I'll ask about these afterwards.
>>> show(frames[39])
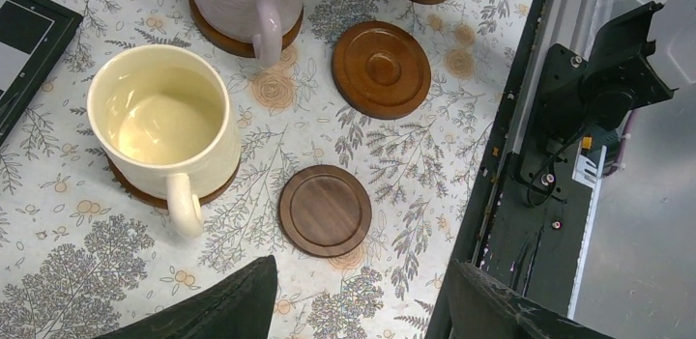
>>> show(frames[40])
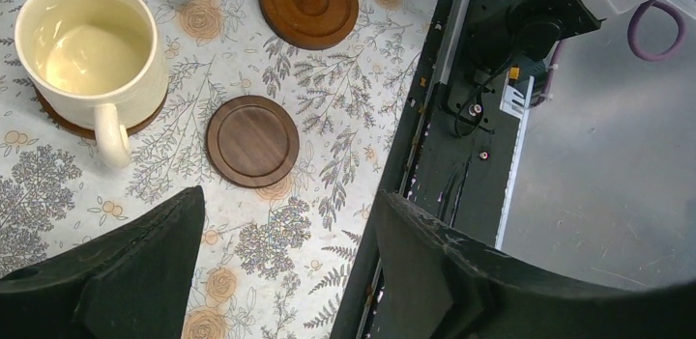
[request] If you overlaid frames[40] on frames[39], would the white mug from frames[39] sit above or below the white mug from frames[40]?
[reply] below
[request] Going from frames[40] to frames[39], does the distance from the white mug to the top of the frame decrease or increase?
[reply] increase
